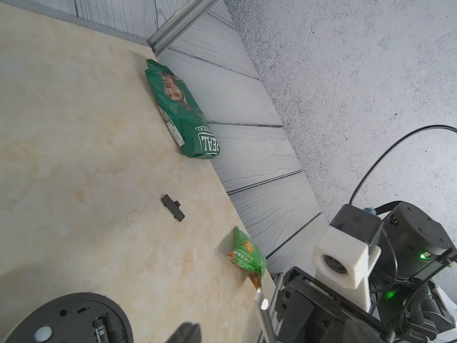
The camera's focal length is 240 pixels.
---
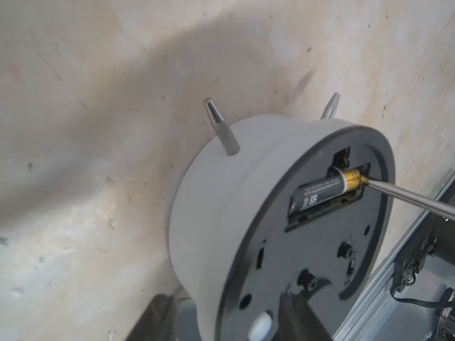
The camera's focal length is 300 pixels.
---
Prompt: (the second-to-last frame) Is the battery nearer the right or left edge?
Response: Left

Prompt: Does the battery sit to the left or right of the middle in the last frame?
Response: Right

